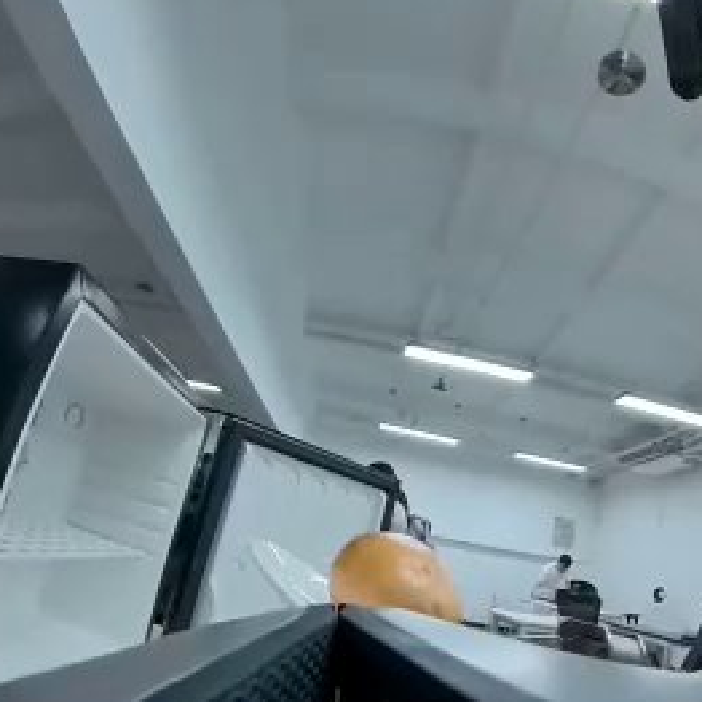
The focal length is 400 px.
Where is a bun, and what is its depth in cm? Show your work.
Pixel: (389, 574)
Endpoints: (334, 565), (451, 580)
Apparent size = sqrt((451 - 334)**2 + (580 - 565)**2) = 118 px
True size ~ 6.7 cm
Distance = focal length * true size / apparent size = 400 * 6.7 / 118 = 22.7 cm
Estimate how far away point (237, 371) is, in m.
3.144
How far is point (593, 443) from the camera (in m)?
5.291
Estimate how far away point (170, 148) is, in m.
1.481
